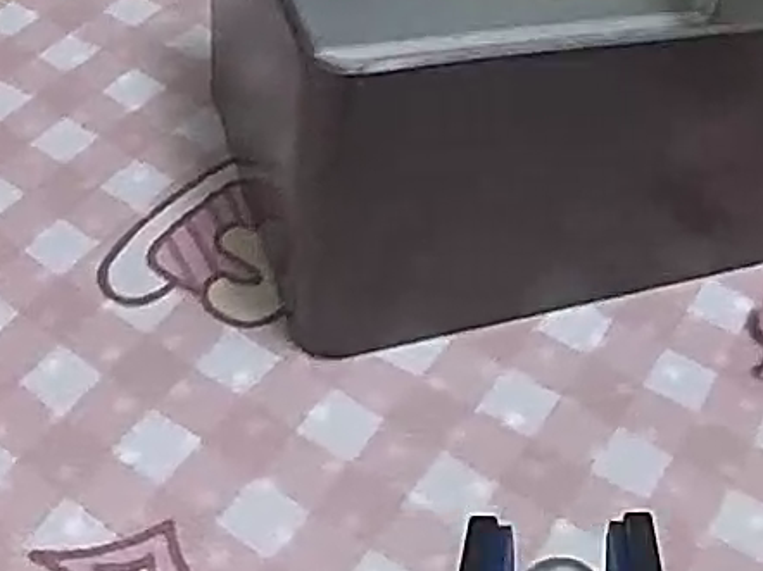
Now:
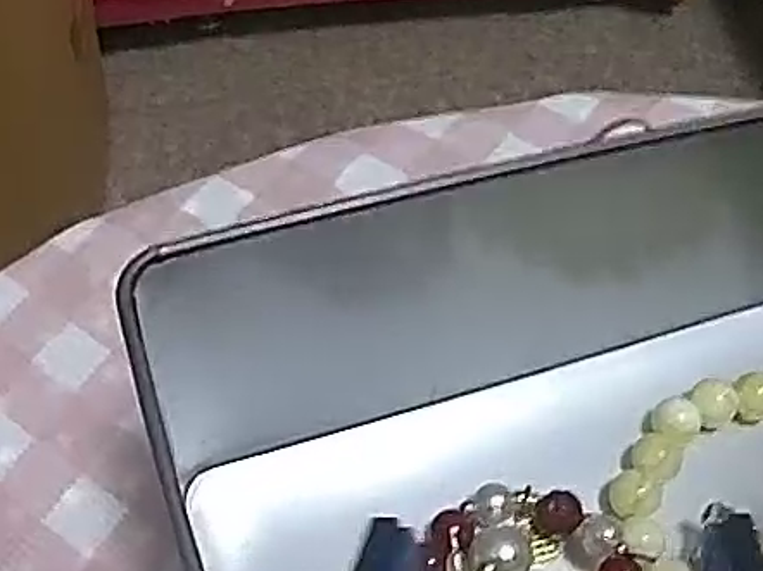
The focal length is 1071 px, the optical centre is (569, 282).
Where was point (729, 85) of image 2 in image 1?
hidden
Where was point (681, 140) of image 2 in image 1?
out of view
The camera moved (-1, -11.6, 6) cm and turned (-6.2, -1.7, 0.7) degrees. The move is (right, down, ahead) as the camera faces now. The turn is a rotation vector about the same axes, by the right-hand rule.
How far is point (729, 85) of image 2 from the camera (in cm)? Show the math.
Same point in image 1: hidden, so can't triangulate
Estimated depth ≈ 136.5 cm
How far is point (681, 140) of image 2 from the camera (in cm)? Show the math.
Same point in image 1: out of view, so can't triangulate
Estimated depth ≈ 16.5 cm
